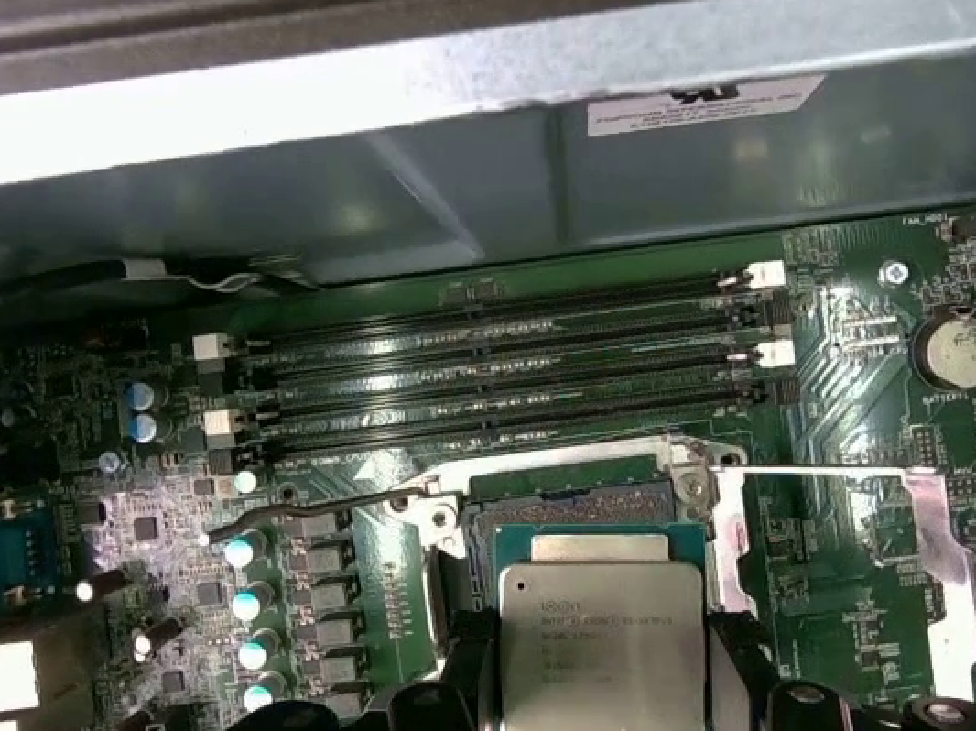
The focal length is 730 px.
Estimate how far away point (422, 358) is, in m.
0.205
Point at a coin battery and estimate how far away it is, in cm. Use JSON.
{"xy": [960, 350], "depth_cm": 19.7}
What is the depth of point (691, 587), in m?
0.150
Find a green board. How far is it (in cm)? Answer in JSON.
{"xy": [852, 603], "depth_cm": 20.3}
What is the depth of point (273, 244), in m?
0.161
